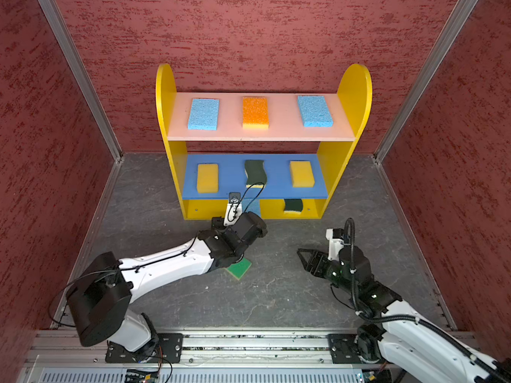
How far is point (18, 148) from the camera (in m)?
0.71
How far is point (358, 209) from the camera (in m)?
1.05
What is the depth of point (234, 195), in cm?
72.8
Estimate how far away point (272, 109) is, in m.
0.79
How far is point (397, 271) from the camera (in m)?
0.91
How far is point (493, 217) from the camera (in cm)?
72.1
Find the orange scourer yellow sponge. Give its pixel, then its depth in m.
(255, 110), 0.748 m
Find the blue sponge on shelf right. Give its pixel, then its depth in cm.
(314, 111), 75.9 cm
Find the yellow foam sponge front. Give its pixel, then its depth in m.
(302, 176), 0.939 m
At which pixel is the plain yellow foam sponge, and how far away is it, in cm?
(207, 174), 95.3 cm
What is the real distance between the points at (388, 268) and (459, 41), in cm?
73.8
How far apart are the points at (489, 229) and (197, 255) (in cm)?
77.7
